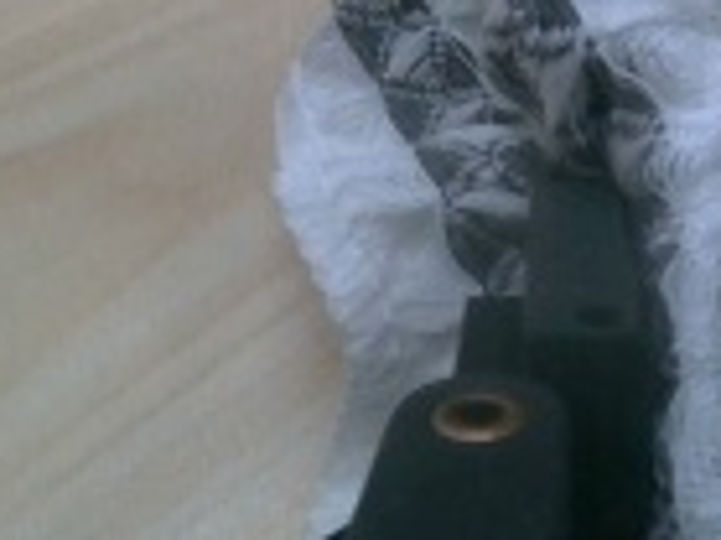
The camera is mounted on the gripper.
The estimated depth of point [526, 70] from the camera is 95mm.
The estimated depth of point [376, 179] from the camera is 115mm.
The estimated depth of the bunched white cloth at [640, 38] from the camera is 87mm.
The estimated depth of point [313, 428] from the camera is 125mm.
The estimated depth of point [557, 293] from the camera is 80mm.
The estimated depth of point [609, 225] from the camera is 87mm.
